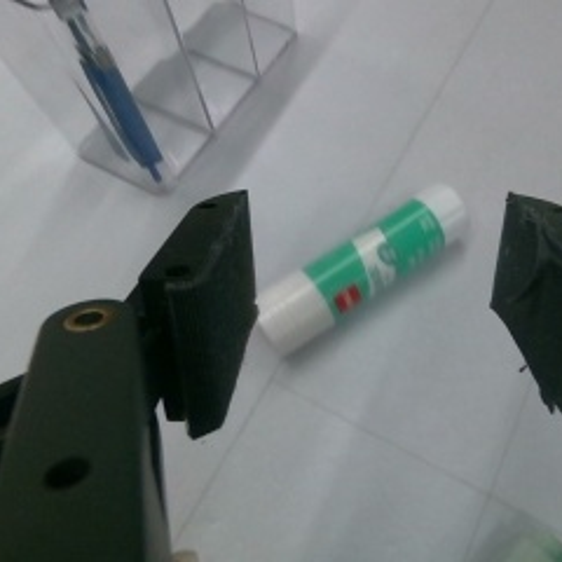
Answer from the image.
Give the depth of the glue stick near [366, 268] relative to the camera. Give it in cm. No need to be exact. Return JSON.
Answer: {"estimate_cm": 20}
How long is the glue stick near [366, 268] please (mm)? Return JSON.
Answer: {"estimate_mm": 95}
